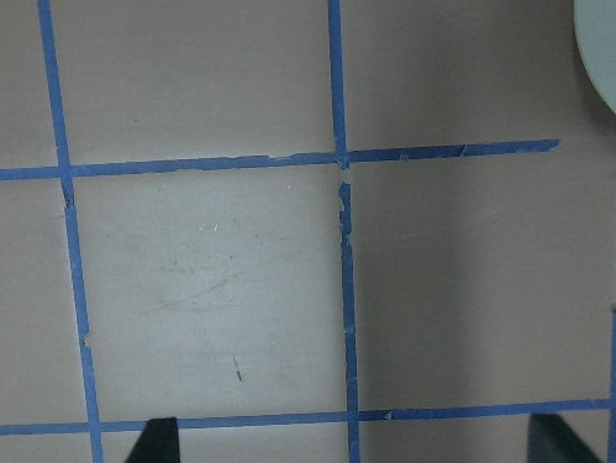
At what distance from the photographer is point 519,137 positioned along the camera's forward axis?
482 mm

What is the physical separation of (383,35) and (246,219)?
19.1cm

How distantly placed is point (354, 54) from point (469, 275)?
214mm

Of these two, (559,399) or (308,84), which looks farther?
(559,399)

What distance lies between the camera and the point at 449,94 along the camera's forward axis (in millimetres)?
475

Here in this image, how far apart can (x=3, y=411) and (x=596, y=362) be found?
1.782 ft

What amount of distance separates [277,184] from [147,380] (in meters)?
0.215

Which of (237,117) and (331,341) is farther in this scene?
(331,341)

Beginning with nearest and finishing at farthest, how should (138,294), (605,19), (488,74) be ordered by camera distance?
(605,19)
(488,74)
(138,294)

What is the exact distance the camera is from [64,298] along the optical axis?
1.668ft

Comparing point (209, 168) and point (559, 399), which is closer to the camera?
point (209, 168)

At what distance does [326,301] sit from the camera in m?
0.508

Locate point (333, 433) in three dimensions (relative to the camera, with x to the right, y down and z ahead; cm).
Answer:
(2.4, 18.7, 53.0)

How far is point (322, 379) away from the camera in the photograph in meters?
0.521

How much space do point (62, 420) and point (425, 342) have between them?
341mm

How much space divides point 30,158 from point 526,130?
42.1 cm

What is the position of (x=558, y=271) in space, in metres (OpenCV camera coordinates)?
(0.219, 0.034, 0.502)

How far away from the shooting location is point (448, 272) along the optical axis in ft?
1.649

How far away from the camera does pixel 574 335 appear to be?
1.680ft

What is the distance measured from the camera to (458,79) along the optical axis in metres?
0.473

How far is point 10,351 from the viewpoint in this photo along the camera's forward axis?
518 mm

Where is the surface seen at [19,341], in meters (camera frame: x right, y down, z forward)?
(-0.261, 0.099, 0.516)

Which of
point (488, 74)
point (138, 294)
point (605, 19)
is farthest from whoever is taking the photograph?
point (138, 294)
